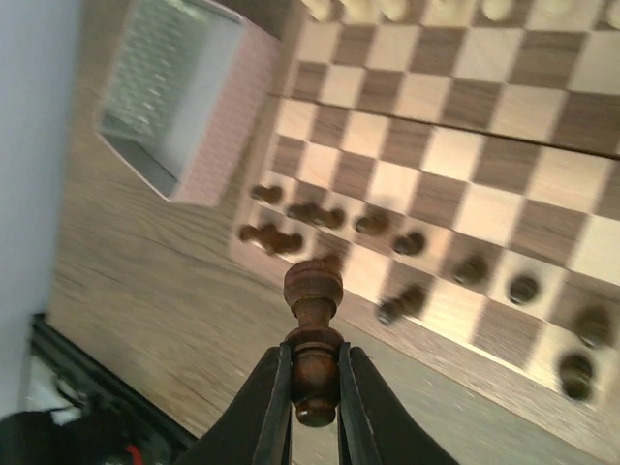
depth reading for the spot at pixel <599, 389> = 7.3 in
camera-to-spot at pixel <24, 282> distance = 24.2 in
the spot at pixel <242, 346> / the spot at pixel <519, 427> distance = 9.1 in
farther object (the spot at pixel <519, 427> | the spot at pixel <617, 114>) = the spot at pixel <519, 427>
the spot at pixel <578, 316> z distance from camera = 7.5 in
